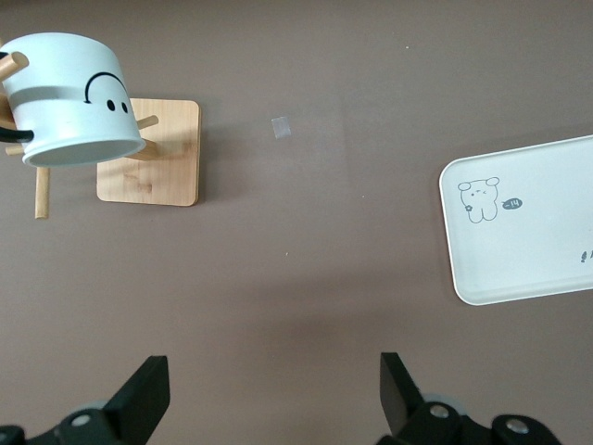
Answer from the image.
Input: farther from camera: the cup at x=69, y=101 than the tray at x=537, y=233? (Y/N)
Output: N.
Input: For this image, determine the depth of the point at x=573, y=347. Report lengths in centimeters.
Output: 53.4 centimeters.
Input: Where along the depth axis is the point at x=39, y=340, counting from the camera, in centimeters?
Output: 59.9 centimeters.
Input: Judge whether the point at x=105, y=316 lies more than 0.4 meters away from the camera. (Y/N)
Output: Y.
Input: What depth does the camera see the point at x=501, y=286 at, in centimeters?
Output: 53.3 centimeters.
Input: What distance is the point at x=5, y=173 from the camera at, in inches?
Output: 23.0 inches.
